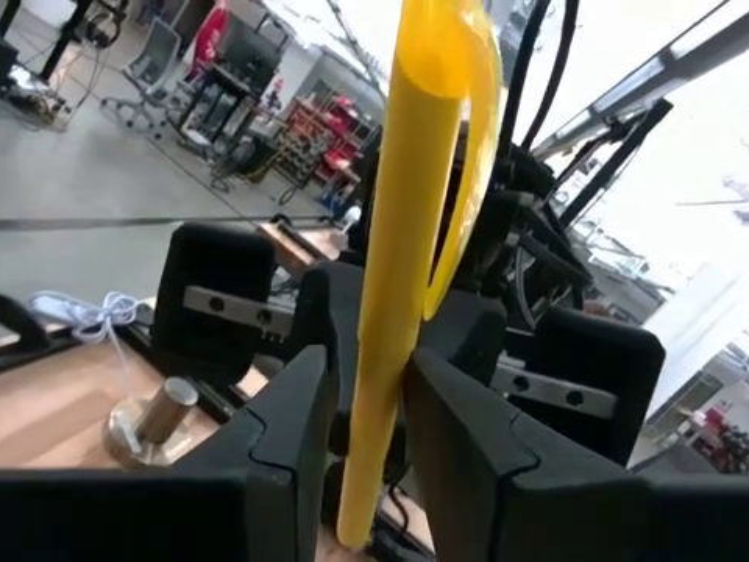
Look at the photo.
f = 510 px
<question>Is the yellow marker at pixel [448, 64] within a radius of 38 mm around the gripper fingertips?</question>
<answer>No</answer>
